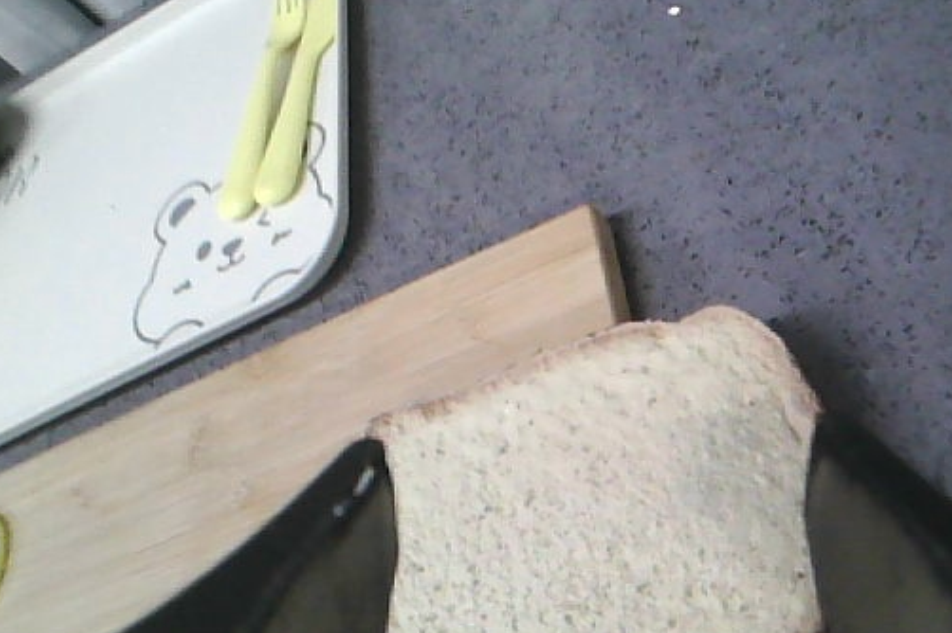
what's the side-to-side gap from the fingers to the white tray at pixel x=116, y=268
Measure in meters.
left by 0.239
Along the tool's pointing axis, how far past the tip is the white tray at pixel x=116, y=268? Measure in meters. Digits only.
0.330
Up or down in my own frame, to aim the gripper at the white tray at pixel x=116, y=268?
down
